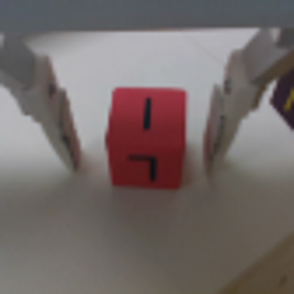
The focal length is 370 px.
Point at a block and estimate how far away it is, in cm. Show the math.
Position in the image: (145, 134)
Edge pixels: (106, 138), (183, 138)
Size in the image = 183 - 106 = 77 px
Physical size: about 3.5 cm
Depth = focal length * physical size / size in the image = 370 * 3.5 / 77 = 16.8 cm
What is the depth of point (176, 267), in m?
0.155
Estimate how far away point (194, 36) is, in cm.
24.9
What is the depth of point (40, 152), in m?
0.189
